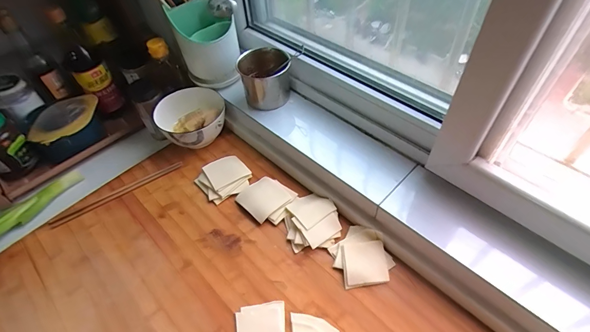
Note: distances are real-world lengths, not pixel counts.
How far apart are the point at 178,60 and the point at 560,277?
28.31 inches

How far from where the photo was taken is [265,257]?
484mm

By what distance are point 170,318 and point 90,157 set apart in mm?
378

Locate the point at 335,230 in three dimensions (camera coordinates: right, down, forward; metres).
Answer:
(0.061, 0.097, 0.496)

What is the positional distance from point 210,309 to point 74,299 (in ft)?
0.658

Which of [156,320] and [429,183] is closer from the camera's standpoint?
[156,320]

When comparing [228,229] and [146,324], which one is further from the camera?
[228,229]

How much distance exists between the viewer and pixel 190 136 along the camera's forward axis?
0.568m

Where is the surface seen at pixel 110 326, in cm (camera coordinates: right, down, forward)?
(-24.5, 21.3, 43.8)

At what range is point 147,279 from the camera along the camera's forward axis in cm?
47.2

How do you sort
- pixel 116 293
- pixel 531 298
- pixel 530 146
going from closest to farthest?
1. pixel 116 293
2. pixel 530 146
3. pixel 531 298

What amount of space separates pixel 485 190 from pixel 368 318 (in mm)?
241

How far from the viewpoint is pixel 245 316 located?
0.435m

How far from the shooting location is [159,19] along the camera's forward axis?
800 millimetres

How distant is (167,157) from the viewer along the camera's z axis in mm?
624

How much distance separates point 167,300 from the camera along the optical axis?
45.3cm

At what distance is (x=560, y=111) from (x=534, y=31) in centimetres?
27.4

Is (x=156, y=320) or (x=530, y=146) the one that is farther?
(x=530, y=146)

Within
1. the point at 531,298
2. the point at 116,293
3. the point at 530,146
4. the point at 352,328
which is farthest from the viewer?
the point at 531,298

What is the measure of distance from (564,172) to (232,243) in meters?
0.539

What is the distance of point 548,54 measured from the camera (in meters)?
0.320

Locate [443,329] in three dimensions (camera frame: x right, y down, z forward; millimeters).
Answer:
(190, 209, 421)

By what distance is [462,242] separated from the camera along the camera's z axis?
2.693 feet
